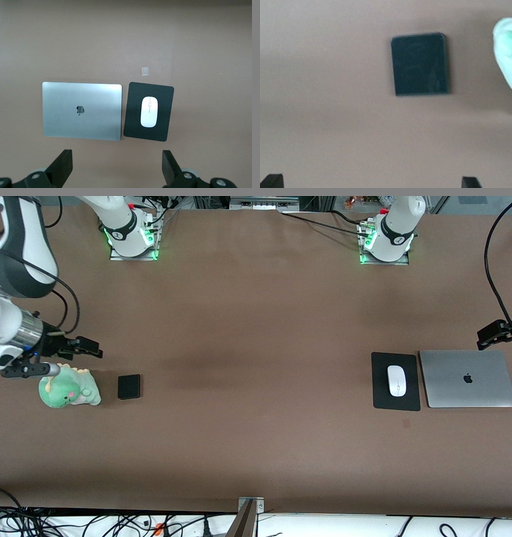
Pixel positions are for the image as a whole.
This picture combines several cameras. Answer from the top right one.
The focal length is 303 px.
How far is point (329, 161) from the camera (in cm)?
47.2
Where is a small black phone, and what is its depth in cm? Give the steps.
Location: (421, 63)
Opposite edges: (418, 34), (423, 95)
Size in pixels = √((423 − 418)² + (95 − 34)²) = 61 px
Physical size ≈ 8.2 cm
Depth = focal length × physical size / size in pixels = 303 × 8.2 / 61 = 40.7 cm
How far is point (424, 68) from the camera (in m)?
0.40
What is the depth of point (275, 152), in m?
0.49
